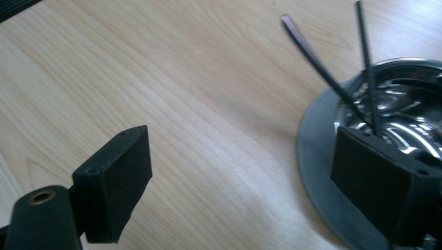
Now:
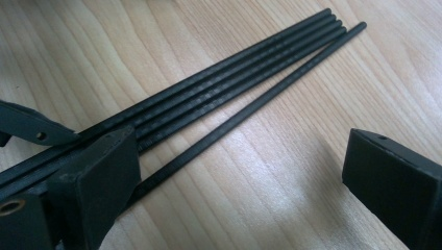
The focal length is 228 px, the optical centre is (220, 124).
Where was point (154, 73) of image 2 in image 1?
out of view
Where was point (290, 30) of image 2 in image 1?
out of view
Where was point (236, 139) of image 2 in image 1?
out of view
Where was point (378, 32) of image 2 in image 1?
out of view
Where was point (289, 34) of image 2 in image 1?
out of view
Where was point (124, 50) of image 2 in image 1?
out of view
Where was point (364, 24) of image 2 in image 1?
out of view
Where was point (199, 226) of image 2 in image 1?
[45, 22]
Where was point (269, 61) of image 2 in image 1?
out of view
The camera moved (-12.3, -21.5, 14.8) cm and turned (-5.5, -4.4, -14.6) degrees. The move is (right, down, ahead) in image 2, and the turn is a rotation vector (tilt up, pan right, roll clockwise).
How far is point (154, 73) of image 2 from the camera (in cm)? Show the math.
Same point in image 1: out of view, so can't triangulate
Estimated depth ≈ 11.3 cm
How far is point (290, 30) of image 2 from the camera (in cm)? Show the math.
Same point in image 1: out of view, so can't triangulate
Estimated depth ≈ 12.0 cm
